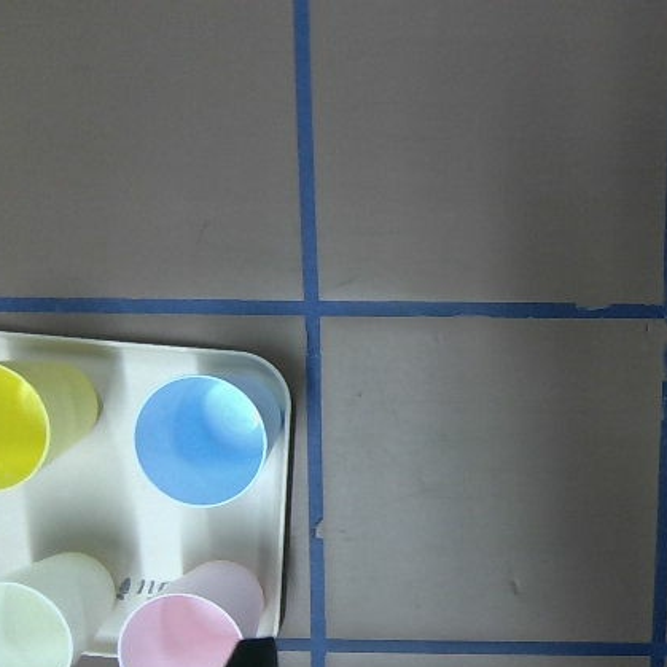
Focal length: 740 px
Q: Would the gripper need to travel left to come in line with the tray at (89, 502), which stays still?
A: yes
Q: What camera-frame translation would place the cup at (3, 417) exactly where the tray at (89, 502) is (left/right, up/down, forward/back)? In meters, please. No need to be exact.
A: right 0.04 metres, down 0.06 metres, forward 0.03 metres
